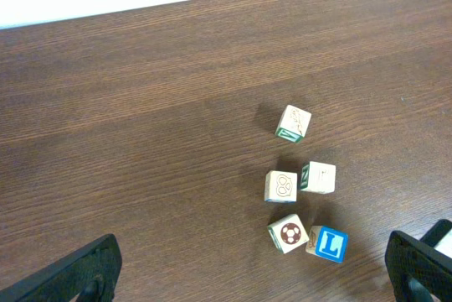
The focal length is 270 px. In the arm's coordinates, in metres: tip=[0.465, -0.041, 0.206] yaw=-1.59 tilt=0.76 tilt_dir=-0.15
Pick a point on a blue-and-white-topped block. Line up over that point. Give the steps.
Blue-and-white-topped block: at (327, 239)
Spot straight below the gripper: (231, 238)
Gap right in the picture ≈ 0.100 m
Gap up in the picture ≈ 0.000 m
Picture right, in the arm's axes = (cos(yaw), sin(yaw)) = (cos(-1.59), sin(-1.59)) = (-0.019, -1.000)
Picture up, in the arm's axes = (-sin(yaw), cos(yaw)) = (1.000, -0.019)
Move = gap right × picture right + gap up × picture up = 0.100 × (-0.019, -1.000) + 0.000 × (1.000, -0.019) = (-0.002, -0.100) m
Target = tip + move = (0.465, -0.041) + (-0.002, -0.100) = (0.463, -0.141) m
Length of the move = √((-0.002)² + (-0.100)²) = 0.100 m
Lined up already (within 0.02 m)? 0.100 ≥ 0.02, so no
